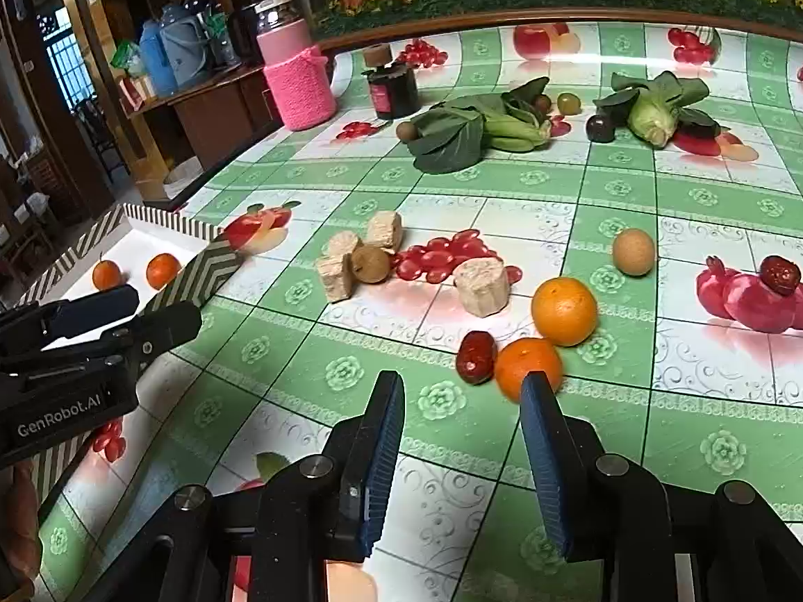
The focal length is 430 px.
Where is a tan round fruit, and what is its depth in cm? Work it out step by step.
Location: (634, 251)
Edge pixels: (633, 228), (633, 276)
Span in the image = 276 − 228 = 48 px
True span ≈ 2.7 cm
Depth = focal length × true span / span in the image = 430 × 2.7 / 48 = 24.2 cm
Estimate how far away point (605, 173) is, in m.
0.322
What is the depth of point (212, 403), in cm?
21.6
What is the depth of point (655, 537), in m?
0.055
